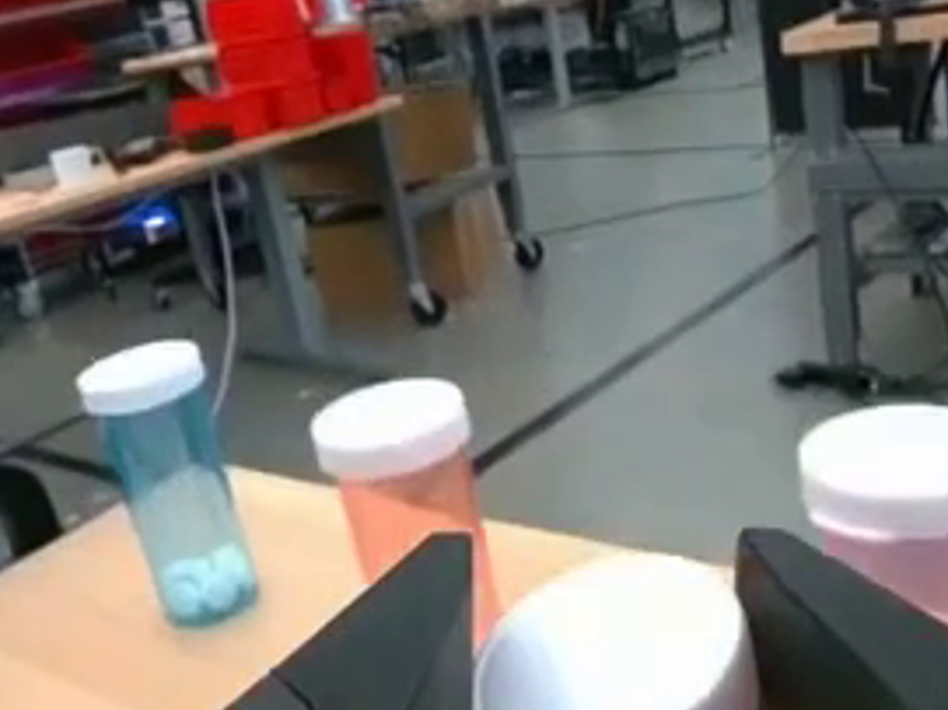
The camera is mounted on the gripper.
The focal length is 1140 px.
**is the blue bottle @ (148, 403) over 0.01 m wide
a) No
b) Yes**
b)

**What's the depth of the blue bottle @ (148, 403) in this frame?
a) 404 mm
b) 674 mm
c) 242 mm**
c)

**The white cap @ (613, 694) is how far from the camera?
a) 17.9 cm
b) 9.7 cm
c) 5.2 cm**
b)

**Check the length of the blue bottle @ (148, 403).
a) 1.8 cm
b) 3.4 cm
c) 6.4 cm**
c)

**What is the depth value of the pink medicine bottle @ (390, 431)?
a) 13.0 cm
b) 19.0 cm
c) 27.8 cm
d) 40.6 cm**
b)

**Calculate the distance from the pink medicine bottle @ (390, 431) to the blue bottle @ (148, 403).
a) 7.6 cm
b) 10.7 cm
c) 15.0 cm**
a)

